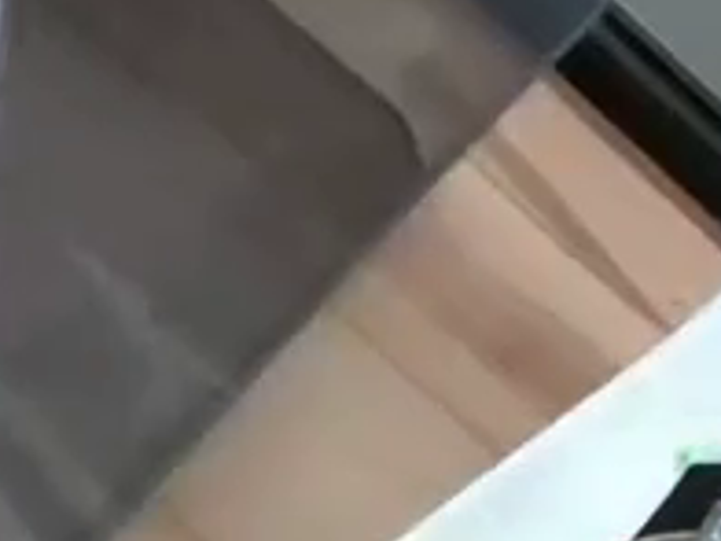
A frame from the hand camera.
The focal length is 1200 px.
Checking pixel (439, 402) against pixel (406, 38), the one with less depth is pixel (439, 402).
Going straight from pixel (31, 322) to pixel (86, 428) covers 0.025 meters.
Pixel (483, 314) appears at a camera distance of 0.307 meters.
